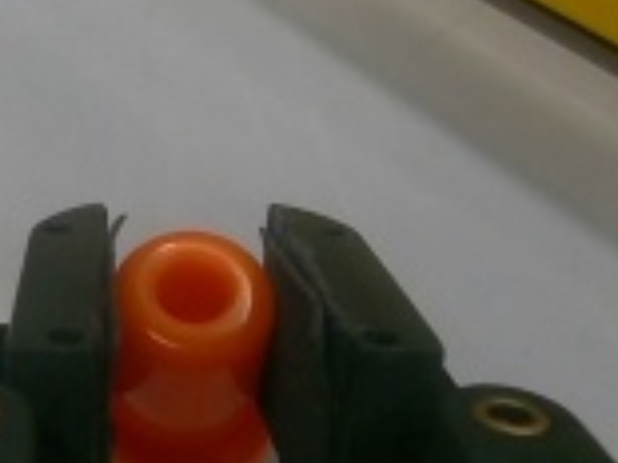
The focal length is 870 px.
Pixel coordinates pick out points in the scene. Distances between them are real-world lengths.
(1) I want to know how far the point at column 105, row 173 is from the point at column 233, row 313. No need to be exact. Use a full sentence.
Solution: The point at column 105, row 173 and the point at column 233, row 313 are 8 cm apart.
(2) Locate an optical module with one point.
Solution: I can't answer that: there isn't an optical module in the photo.
(3) Measure how far the point at column 65, row 89 and the point at column 372, row 177 are from each other. No need to be exact. Use a full sentence.
Solution: In the real scene, the point at column 65, row 89 and the point at column 372, row 177 are separated by 7 cm, point to point.
(4) At which pixel can you see the small orange plug, and how far away, in cm?
Solution: column 189, row 369, 9 cm
